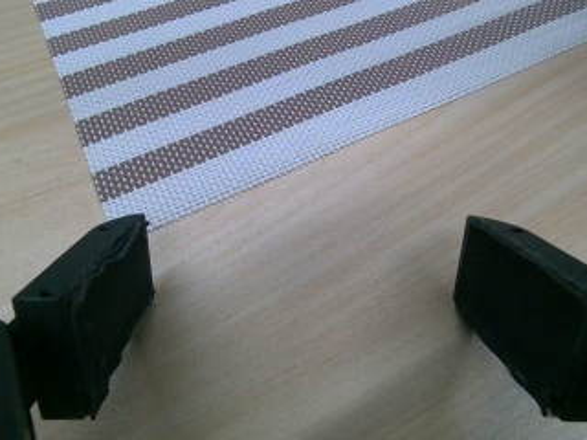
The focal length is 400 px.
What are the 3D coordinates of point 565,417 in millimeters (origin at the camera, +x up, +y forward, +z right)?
(-30, 63, 42)

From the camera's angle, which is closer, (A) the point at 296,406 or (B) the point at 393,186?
(A) the point at 296,406

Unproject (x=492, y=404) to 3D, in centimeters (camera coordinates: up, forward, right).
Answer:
(-4.3, 9.5, 4.6)

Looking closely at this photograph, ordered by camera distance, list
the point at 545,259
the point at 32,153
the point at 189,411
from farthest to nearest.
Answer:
the point at 32,153, the point at 189,411, the point at 545,259

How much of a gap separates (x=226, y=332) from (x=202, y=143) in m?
0.06

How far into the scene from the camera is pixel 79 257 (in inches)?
2.77

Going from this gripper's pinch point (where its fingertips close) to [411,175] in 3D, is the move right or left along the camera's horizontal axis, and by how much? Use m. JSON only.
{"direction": "right", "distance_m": 0.033}

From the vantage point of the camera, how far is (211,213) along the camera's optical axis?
0.11 meters

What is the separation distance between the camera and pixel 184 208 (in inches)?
4.47

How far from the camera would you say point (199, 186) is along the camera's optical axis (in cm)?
11.7

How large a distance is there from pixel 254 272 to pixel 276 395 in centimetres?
3.1

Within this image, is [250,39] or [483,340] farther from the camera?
[250,39]

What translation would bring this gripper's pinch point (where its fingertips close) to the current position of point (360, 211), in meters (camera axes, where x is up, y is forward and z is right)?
(0.010, 0.003, 0.016)

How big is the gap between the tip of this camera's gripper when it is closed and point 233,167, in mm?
33

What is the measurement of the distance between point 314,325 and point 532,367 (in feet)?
0.16

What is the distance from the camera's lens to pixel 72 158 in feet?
0.39

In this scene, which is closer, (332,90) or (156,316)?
(156,316)

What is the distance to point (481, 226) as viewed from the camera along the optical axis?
0.271ft

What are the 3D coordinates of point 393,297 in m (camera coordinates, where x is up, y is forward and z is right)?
(-0.020, 0.105, 0.026)

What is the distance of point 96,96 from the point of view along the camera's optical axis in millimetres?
132

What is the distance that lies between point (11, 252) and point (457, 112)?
0.14 metres

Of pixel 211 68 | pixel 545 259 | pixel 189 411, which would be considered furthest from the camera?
pixel 211 68

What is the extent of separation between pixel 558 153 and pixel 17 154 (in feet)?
0.56

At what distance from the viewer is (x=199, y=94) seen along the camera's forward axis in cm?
13.4

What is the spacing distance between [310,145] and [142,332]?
73 mm

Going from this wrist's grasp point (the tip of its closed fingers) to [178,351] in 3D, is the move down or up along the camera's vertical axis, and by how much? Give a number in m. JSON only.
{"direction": "down", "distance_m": 0.024}

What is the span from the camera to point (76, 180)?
116 millimetres
